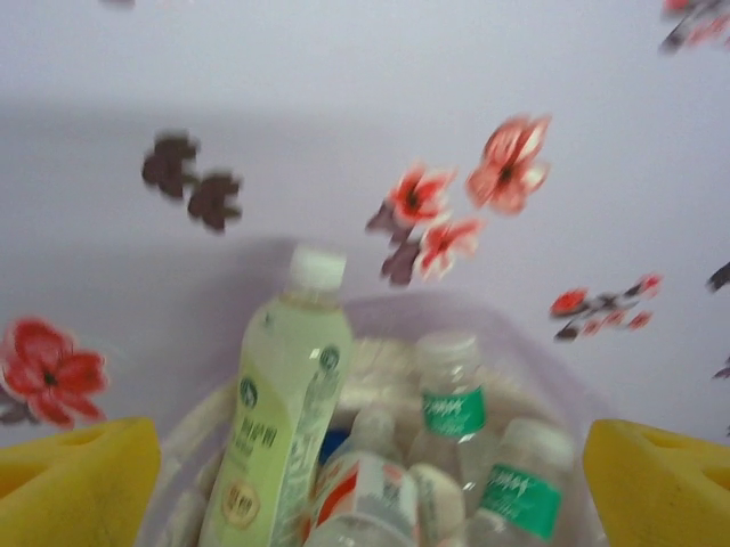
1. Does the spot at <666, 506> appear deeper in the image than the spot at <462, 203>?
no
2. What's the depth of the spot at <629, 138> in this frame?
approximately 306 millimetres
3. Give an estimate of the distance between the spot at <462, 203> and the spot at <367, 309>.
approximately 108 millimetres
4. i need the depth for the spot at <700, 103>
approximately 300 millimetres
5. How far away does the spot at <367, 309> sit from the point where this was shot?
approximately 349 millimetres
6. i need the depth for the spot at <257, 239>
approximately 295 millimetres
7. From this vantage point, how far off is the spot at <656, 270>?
approximately 395 millimetres
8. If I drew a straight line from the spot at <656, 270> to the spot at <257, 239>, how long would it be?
approximately 346 millimetres
